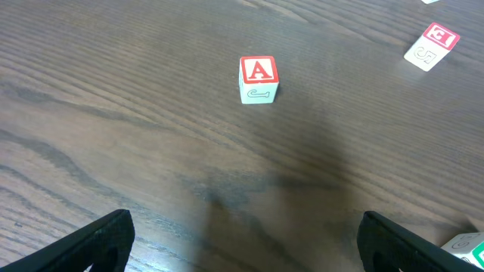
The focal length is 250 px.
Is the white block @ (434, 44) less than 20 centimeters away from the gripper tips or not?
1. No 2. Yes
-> 1
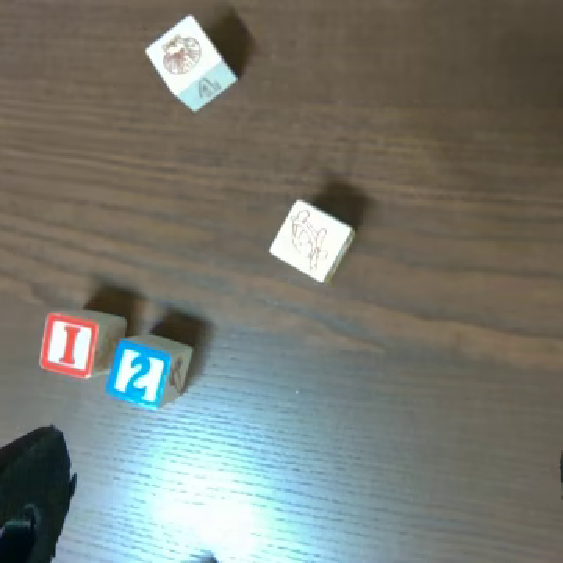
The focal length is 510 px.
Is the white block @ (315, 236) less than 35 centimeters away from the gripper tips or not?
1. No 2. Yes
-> 2
